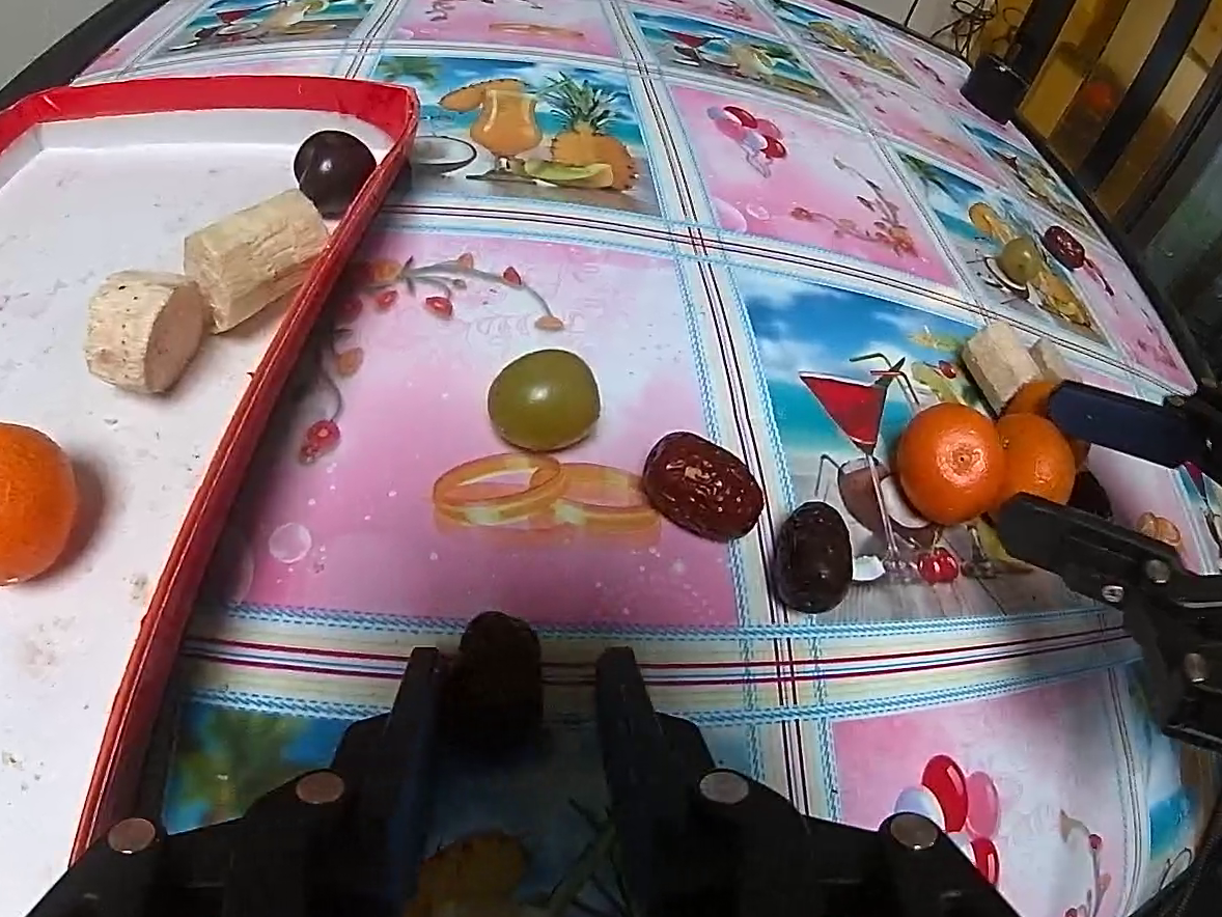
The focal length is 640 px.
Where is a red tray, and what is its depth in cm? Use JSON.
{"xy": [304, 310], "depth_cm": 13.5}
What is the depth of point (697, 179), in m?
0.230
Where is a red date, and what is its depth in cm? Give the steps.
Position in the image: (703, 487)
Edges: (646, 456), (758, 521)
Size in the image = √((758 − 646)² + (521 − 456)²) = 129 px
Real size ≈ 3.1 cm
Distance = focal length × real size ÷ size in the image = 640 × 3.1 ÷ 129 = 15.4 cm
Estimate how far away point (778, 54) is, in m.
0.342
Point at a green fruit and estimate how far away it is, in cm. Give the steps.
Position in the image: (545, 400)
Edges: (490, 420), (597, 384)
Size in the image = √((597 − 490)² + (420 − 384)²) = 113 px
Real size ≈ 2.7 cm
Distance = focal length × real size ÷ size in the image = 640 × 2.7 ÷ 113 = 15.3 cm
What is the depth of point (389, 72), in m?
0.252
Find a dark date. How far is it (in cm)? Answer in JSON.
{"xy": [496, 668], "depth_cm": 11.8}
